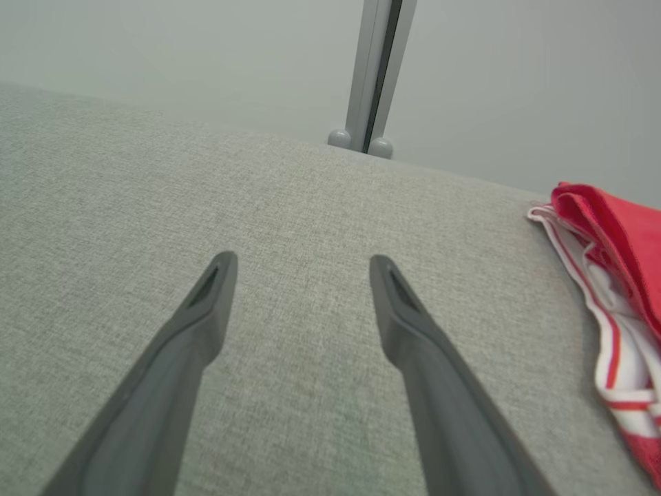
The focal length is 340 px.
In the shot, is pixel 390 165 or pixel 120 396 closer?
pixel 120 396

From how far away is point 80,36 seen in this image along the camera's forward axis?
0.569 meters

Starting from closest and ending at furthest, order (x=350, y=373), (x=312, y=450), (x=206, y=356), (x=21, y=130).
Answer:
(x=206, y=356), (x=312, y=450), (x=350, y=373), (x=21, y=130)

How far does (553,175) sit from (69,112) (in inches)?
24.21

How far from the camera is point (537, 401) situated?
138 mm

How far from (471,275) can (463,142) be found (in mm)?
401

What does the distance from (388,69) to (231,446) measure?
0.507 metres

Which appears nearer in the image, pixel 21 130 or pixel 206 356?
pixel 206 356

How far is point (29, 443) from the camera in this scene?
0.331ft

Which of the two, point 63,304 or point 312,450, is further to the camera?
point 63,304

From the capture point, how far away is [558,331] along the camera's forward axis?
16.6 centimetres

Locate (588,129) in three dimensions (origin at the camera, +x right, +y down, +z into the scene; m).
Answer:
(0.346, -0.160, 0.462)

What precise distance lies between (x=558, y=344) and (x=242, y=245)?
0.160m

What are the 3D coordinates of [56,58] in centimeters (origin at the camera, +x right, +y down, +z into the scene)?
(-55.4, -38.4, 61.6)

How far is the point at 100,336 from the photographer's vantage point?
129 millimetres

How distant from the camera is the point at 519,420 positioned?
0.131 meters

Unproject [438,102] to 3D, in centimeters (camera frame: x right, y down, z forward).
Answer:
(15.6, -21.1, 49.2)

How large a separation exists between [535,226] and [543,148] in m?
0.336

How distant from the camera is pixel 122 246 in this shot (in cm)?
16.5

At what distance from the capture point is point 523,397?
13.9 cm

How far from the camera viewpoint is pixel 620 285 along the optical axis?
0.166 metres

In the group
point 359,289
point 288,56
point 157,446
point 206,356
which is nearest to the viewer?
point 157,446

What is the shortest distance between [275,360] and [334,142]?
490mm
